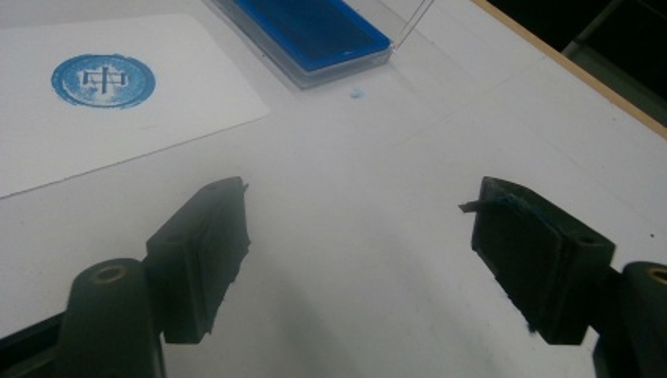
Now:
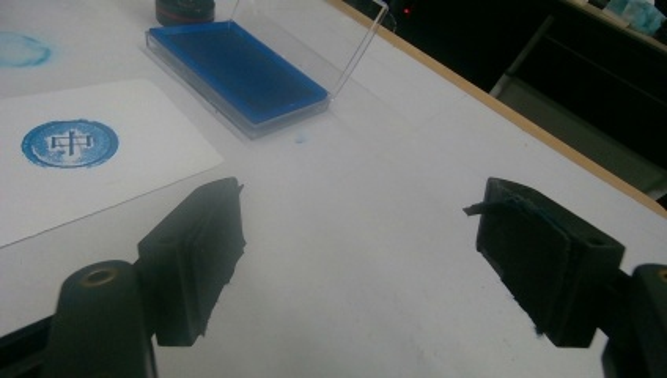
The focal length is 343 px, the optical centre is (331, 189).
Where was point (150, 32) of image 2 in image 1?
out of view
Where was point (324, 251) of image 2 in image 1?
[380, 225]
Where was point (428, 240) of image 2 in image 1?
hidden
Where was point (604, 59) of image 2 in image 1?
out of view
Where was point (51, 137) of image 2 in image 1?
[83, 72]
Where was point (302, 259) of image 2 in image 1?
[355, 232]
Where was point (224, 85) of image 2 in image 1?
[273, 25]
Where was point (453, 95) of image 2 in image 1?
[530, 56]
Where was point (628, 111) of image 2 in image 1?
out of view
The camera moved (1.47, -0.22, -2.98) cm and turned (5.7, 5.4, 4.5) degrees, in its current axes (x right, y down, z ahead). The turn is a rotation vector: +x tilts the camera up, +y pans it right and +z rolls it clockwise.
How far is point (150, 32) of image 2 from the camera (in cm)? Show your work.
In image 1: out of view, so can't triangulate
Depth by eye ~ 27.4 cm
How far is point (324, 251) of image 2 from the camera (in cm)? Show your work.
In image 1: (380, 225)
Lens distortion: small
With the camera's turn undone = (380, 225) rotated by (-5.7, -5.4, -4.5) degrees = (352, 257)
Parallax in x = 352 - 324 = 28 px
Pixels from centre = 352 - 331 = 21 px
Depth = (focal length * move right - pixels from centre * move ahead) / parallax = (343 * 1.47 - 21 * (-2.98)) / 28 = (504.21 - (-62.58)) / 28 = 566.79 / 28 = 20.2 cm
